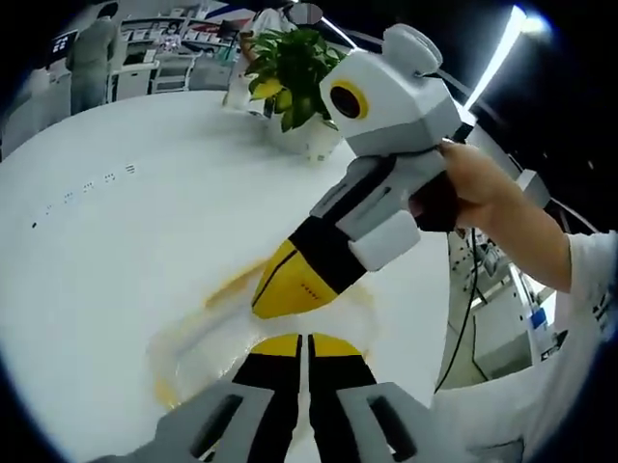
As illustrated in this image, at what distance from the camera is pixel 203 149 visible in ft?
1.144

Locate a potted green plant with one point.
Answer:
[290,60]

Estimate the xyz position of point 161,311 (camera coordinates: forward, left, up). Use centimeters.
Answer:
(15.1, 13.7, -6.9)

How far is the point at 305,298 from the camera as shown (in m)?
0.100

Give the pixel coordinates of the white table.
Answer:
(106, 231)

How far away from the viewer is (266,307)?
0.365 ft

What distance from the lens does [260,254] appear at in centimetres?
25.0

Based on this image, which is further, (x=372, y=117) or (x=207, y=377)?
(x=207, y=377)

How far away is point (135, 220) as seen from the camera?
0.191 meters

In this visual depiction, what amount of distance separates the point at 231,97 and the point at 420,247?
751 mm

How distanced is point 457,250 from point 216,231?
3.253 metres

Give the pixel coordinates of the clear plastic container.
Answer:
(209, 333)

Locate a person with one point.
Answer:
(92,48)

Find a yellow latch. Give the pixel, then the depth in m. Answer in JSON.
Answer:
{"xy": [230, 285], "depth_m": 0.205}

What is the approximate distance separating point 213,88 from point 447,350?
373.9cm

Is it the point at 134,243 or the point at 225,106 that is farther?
the point at 225,106

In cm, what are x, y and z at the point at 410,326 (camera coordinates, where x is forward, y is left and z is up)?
(27.3, -16.8, -14.0)

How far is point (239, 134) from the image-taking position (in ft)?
1.480

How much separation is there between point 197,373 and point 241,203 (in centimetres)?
23.7

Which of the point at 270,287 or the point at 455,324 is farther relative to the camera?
the point at 455,324

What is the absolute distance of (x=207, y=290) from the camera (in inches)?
7.40

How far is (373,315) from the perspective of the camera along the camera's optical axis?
25.9cm
